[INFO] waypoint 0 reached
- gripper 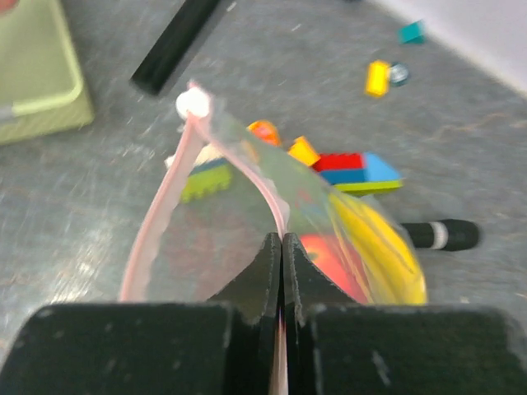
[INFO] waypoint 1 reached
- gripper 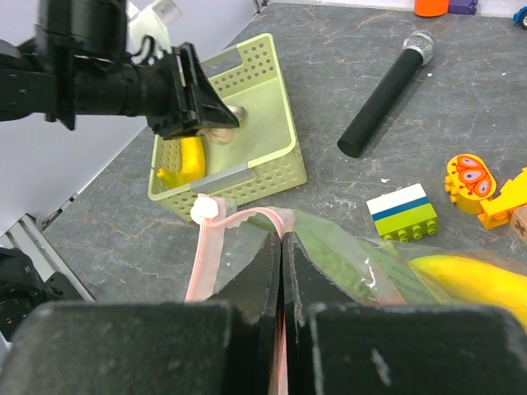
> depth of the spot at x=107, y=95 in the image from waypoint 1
That's 37.2 cm.
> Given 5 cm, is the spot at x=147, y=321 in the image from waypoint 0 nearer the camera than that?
yes
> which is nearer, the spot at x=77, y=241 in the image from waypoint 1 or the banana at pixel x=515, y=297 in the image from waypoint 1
Closer: the banana at pixel x=515, y=297 in the image from waypoint 1
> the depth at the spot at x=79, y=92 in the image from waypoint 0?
I'd estimate 36.9 cm.
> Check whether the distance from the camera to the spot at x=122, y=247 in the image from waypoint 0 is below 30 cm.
no
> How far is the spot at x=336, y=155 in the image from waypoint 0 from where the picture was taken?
Somewhere near 45.9 cm.
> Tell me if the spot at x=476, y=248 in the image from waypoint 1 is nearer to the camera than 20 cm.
no
